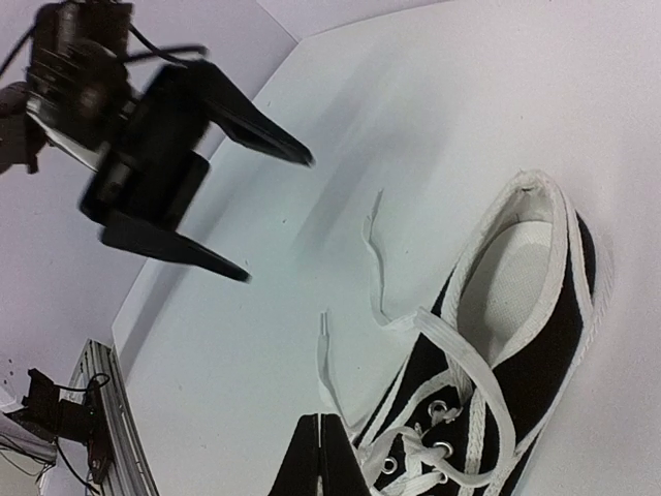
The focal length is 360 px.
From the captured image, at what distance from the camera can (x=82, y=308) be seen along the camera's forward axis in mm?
562

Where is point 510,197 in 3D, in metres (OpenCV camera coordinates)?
(0.074, -0.020, 0.127)

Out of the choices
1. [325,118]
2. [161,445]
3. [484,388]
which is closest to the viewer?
[484,388]

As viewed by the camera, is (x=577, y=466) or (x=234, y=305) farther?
(x=234, y=305)

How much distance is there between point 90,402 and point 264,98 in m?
0.61

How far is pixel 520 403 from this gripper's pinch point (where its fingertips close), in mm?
74

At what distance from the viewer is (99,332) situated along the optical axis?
0.59m

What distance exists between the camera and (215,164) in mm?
602

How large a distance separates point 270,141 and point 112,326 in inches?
24.43

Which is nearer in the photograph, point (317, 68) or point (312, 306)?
point (312, 306)

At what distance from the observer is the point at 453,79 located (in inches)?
11.98

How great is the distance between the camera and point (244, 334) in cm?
32.9

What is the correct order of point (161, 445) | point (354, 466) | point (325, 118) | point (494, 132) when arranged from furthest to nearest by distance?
point (325, 118) > point (161, 445) > point (494, 132) > point (354, 466)

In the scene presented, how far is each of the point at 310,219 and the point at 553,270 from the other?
0.844 feet

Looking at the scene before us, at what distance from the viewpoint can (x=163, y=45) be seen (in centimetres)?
52.8

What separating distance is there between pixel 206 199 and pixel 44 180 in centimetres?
29.5

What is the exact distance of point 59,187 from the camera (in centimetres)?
48.6

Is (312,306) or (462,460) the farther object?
(312,306)

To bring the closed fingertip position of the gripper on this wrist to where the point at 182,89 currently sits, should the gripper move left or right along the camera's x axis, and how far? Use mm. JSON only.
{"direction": "left", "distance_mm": 76}

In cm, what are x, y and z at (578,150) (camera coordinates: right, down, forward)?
(17.3, -6.6, 19.2)

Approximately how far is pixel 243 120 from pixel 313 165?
22.5cm

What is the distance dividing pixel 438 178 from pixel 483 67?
0.439 feet

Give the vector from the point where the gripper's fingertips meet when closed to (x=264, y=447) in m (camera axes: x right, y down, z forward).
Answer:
(-0.045, 0.105, 0.154)

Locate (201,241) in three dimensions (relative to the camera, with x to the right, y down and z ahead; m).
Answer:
(-0.172, -0.010, 0.486)

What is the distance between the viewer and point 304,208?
0.36 m

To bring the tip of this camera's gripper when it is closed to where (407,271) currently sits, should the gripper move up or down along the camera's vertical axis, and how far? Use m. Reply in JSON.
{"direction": "up", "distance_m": 0.036}

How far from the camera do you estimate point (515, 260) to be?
16.1 cm
